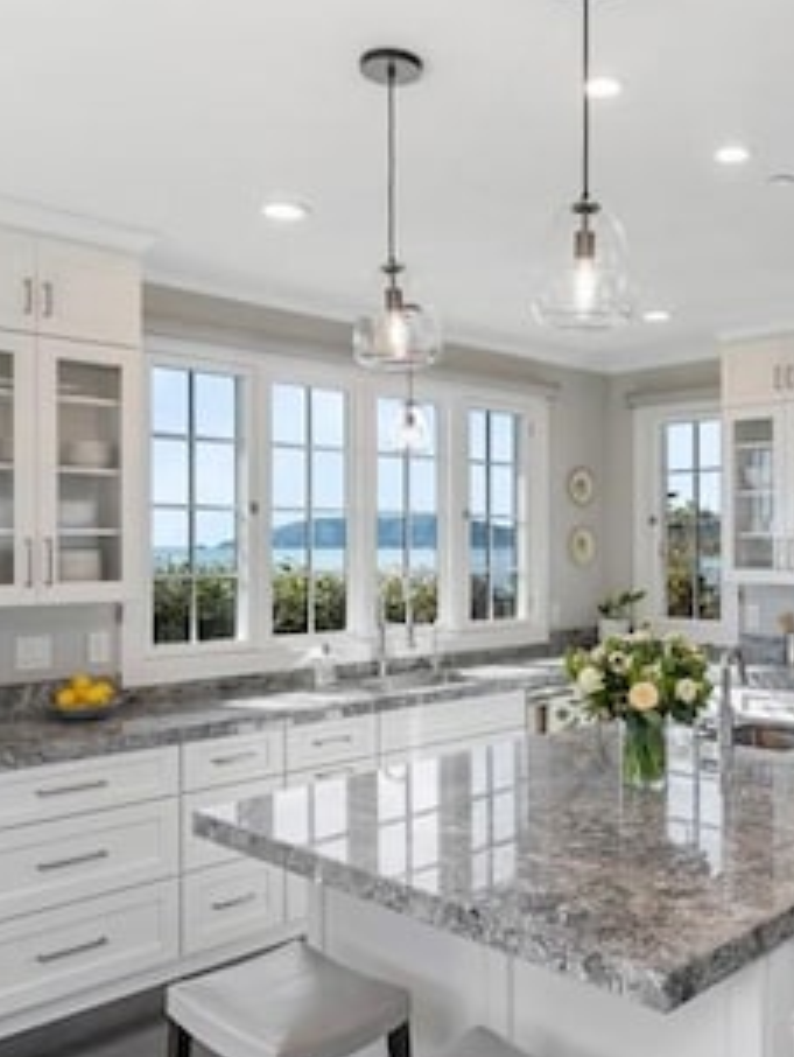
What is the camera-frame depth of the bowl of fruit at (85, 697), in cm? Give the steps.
Edges: (50, 697), (121, 697)
Actual span across the view: about 24.2 cm
Apparent span = 121 - 50 = 71 px
Focal length: about 1080 px
Depth = focal length * actual span / apparent span = 1080 * 24.2 / 71 = 368.1 cm
